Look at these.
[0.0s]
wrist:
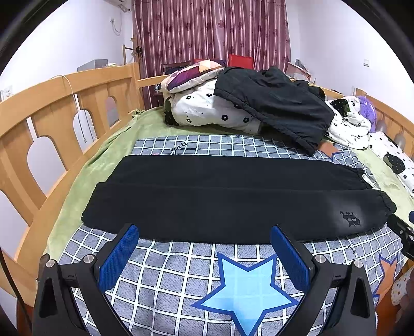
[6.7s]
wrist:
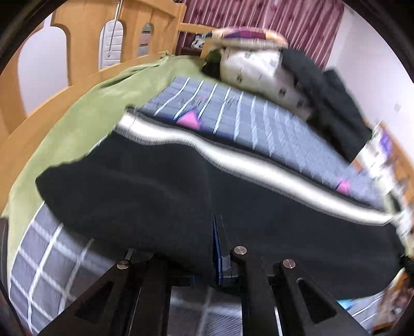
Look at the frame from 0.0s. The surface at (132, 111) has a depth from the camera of 37.0 inches.
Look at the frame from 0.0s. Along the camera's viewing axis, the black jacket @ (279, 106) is 20.0 inches out.
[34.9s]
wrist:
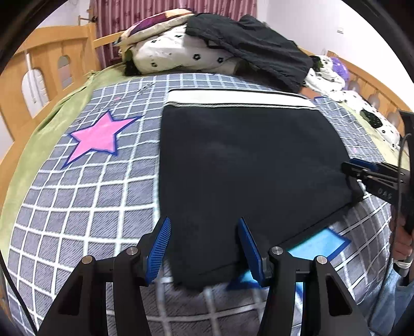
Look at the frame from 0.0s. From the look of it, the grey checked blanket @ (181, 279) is 9.1 inches from the camera.
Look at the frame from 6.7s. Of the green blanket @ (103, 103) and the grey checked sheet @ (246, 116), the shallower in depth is the green blanket.
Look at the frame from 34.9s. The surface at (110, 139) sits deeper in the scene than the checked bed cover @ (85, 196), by 3.1 inches.
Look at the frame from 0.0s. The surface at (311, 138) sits 19.4 inches from the camera.
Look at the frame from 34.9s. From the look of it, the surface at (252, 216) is 5.1 inches from the camera.
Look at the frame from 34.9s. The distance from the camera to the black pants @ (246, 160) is 6.8 inches.
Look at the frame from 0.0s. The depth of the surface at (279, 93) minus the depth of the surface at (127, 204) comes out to 6.9 inches.
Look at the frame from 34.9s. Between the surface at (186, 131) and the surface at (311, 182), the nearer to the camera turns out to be the surface at (311, 182).
